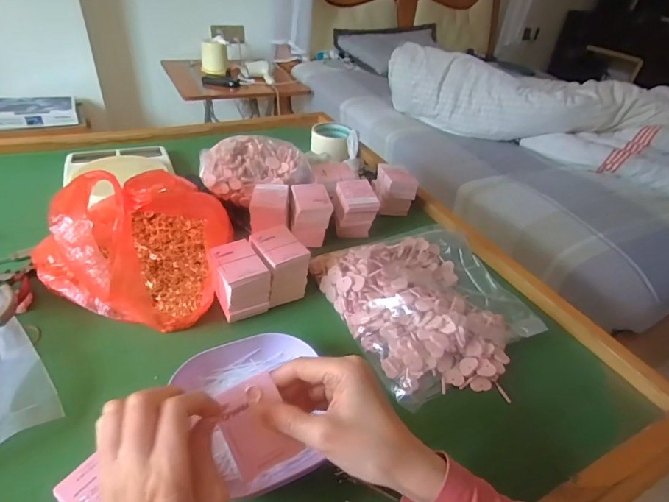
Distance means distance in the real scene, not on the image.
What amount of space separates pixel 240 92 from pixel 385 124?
681 mm

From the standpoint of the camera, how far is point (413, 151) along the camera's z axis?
132.6 centimetres

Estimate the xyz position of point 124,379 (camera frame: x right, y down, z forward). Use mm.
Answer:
(-205, 125, 400)

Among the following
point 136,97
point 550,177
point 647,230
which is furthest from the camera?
point 136,97

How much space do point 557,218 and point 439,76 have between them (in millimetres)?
642

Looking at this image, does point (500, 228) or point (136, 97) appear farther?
point (136, 97)

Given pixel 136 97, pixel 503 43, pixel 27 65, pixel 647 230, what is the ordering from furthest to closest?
pixel 503 43 > pixel 136 97 > pixel 27 65 > pixel 647 230

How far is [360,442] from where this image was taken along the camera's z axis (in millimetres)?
258

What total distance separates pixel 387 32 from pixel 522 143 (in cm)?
106.6

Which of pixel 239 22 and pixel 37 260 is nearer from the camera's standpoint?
pixel 37 260

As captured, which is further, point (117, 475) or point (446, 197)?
point (446, 197)

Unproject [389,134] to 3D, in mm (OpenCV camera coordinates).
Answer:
(185, -392, 1382)

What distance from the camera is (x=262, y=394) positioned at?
0.293 meters

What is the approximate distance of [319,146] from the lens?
2.544 ft

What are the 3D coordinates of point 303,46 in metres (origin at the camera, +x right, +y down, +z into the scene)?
(-0.138, -0.911, 1.826)

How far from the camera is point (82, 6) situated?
151.6 centimetres

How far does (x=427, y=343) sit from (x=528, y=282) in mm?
201

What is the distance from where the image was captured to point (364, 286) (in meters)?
0.483

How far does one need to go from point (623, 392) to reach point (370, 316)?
0.284m

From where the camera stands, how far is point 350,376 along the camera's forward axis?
0.902 feet

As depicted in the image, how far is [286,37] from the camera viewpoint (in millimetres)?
1846

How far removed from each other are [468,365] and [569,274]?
2.326 ft

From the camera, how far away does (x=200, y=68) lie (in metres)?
1.790
